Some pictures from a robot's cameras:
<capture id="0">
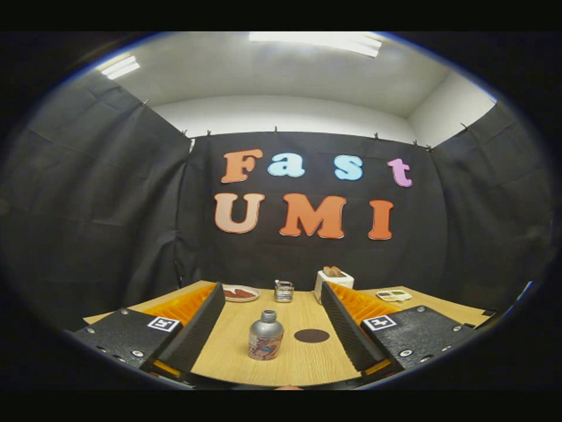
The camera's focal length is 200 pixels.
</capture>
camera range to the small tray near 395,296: 652 mm
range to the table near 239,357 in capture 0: 237 mm
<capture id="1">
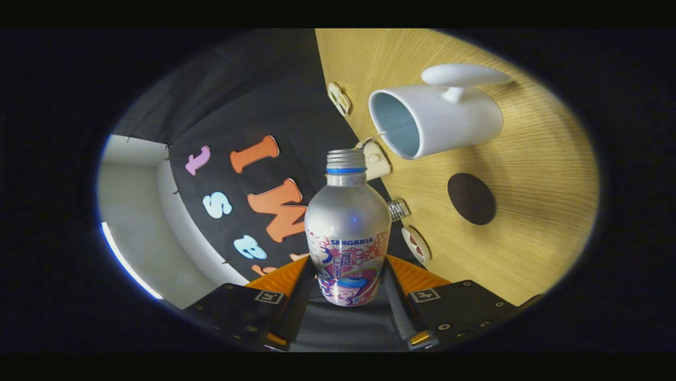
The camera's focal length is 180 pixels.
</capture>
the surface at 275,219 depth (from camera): 818 mm
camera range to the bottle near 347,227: 103 mm
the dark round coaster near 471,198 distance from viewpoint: 178 mm
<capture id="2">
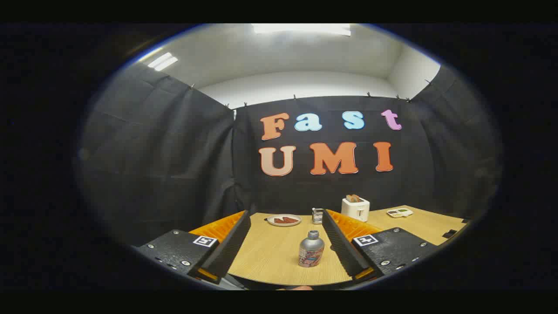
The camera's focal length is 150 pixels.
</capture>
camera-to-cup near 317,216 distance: 673 mm
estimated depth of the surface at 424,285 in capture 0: 845 mm
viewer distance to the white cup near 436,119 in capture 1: 80 mm
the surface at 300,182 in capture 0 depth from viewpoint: 1082 mm
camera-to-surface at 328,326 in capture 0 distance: 411 mm
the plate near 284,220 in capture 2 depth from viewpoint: 716 mm
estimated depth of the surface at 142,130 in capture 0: 782 mm
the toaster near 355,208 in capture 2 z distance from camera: 563 mm
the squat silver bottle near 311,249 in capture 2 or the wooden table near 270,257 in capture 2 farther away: the wooden table
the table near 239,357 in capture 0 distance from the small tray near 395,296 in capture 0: 713 mm
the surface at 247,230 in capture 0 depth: 998 mm
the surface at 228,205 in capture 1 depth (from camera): 847 mm
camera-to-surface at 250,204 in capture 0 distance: 1042 mm
